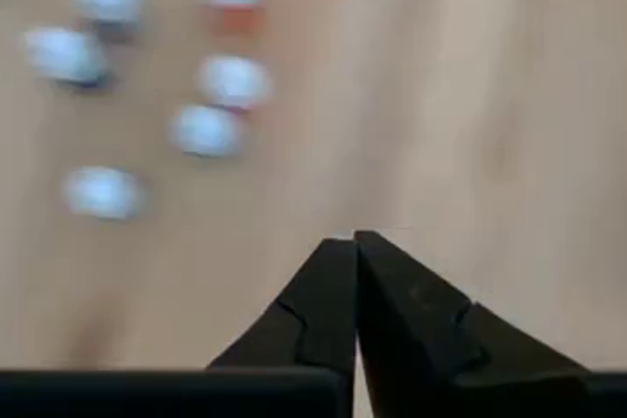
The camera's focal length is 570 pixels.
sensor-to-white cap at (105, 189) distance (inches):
8
